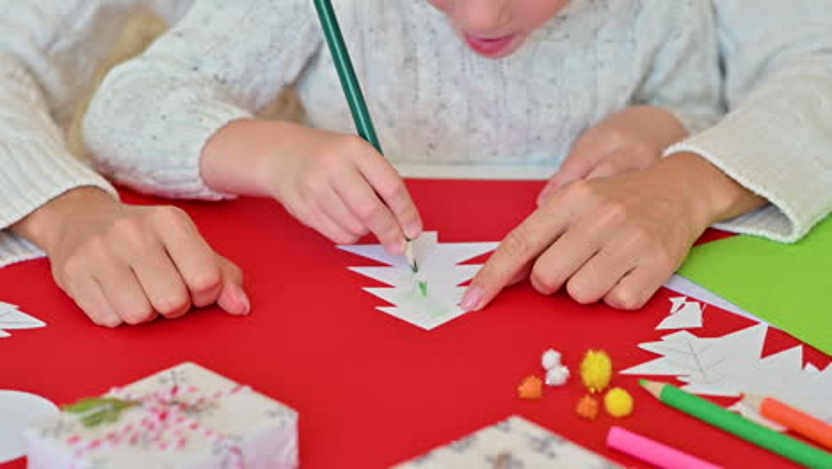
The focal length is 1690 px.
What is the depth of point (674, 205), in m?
1.09
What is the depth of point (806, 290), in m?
1.04
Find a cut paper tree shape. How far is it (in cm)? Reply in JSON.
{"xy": [425, 283], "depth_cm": 103.2}
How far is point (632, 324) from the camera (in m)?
0.99
